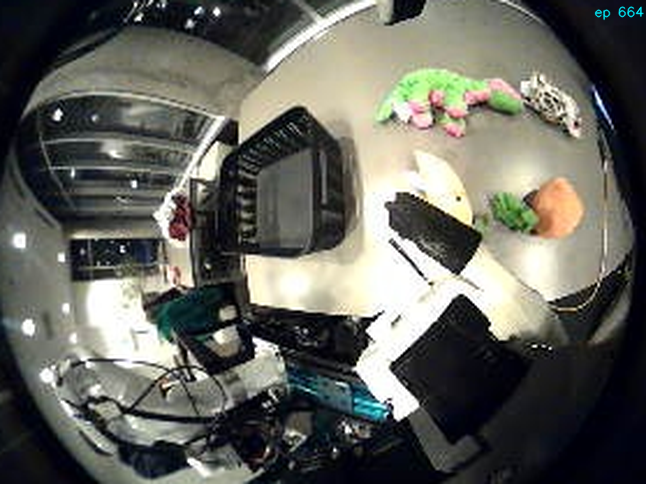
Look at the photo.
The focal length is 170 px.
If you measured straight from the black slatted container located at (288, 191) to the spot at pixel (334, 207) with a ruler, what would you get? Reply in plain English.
Just about 20.8 centimeters.
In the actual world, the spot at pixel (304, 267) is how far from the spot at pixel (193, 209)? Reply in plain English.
I get 136.8 centimeters.
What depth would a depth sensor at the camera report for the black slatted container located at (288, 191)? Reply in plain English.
Depth: 48.7 centimeters.
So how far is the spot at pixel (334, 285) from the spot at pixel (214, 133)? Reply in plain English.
That's roughly 266.0 centimeters.
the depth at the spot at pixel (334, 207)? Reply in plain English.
I'd estimate 33.9 centimeters.
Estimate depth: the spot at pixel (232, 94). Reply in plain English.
Its depth is about 105.3 centimeters.
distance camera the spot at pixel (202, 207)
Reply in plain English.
About 260.3 centimeters.
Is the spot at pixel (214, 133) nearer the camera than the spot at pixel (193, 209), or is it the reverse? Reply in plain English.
The spot at pixel (193, 209), it seems.
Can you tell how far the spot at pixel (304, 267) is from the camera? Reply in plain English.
Looks like 46.1 centimeters.
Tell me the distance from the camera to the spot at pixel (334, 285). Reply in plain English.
Roughly 40.7 centimeters.
